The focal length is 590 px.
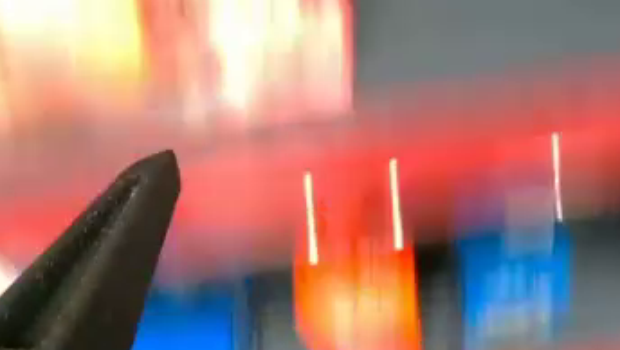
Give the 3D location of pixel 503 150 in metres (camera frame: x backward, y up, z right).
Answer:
(-0.254, 0.011, 0.085)

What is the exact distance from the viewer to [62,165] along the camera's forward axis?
26.9 centimetres

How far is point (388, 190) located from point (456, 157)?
35mm

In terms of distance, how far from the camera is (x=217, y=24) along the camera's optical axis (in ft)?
0.759

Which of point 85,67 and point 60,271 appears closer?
point 60,271

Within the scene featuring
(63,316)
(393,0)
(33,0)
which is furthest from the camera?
(393,0)

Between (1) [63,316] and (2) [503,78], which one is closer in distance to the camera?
(1) [63,316]

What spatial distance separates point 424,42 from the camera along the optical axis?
27.2 centimetres

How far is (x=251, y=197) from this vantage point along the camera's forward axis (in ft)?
0.880

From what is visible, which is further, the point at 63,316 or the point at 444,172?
the point at 444,172

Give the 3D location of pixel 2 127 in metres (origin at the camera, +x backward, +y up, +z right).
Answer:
(-0.266, 0.020, -0.131)

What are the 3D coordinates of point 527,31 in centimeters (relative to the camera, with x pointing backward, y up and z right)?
(-26.7, 6.6, 10.0)

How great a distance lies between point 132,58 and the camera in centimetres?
24.1

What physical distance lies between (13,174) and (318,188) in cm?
13.5

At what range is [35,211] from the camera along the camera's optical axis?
0.266 meters

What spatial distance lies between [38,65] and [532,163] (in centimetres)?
21.0

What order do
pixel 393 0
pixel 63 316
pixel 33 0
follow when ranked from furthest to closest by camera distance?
pixel 393 0 → pixel 33 0 → pixel 63 316

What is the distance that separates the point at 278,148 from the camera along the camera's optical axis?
0.256m

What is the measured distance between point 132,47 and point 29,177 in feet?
0.265

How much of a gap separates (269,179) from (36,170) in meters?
0.103

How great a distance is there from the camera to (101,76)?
0.247 metres

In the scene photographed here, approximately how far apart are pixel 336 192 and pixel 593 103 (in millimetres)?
117

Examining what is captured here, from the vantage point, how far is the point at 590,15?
266mm
